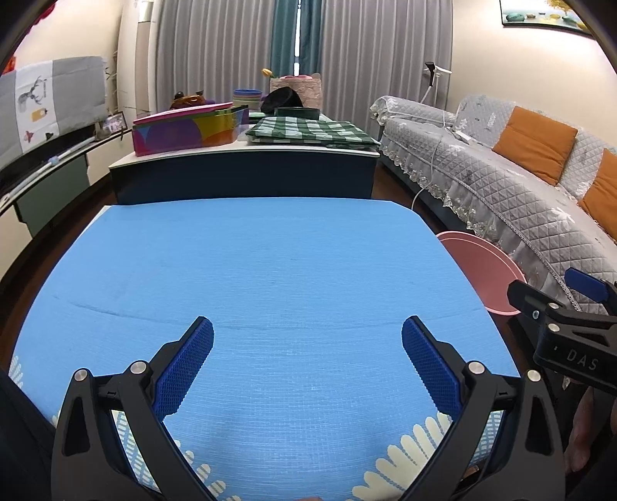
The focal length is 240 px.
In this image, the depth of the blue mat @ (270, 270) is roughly 11.7in.
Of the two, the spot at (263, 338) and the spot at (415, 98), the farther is the spot at (415, 98).
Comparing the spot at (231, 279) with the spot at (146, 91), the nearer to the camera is the spot at (231, 279).
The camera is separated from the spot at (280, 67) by 63.9in.
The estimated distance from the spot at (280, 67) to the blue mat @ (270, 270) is 83.8in.
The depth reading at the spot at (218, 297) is 10.0in.
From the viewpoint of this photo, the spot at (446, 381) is 2.5in away.
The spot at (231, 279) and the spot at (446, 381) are 10.2in apart.
